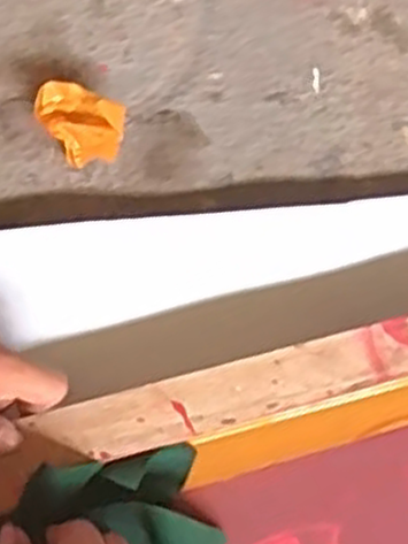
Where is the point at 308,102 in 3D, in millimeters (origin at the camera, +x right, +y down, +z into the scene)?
(83, -134, 694)

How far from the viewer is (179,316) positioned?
0.62 meters

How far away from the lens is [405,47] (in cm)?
72.0

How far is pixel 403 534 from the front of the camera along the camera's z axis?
1.998 ft

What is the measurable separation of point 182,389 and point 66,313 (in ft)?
0.32

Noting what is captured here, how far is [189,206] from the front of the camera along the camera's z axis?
650mm

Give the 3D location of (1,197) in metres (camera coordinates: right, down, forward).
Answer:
(-0.150, -0.055, 0.639)

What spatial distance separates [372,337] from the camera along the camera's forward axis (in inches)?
23.72

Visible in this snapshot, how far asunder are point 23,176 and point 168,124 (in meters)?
0.12

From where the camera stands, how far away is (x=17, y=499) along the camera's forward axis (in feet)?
1.76

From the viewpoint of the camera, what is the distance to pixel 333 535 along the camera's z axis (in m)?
0.60

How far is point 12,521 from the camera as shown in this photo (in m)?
0.54

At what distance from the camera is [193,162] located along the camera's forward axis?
2.180 ft

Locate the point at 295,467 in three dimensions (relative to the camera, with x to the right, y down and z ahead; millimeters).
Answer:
(58, 124, 611)

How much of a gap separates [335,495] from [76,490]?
0.17 meters

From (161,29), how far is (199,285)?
216mm

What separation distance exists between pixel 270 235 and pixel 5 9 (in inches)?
10.96
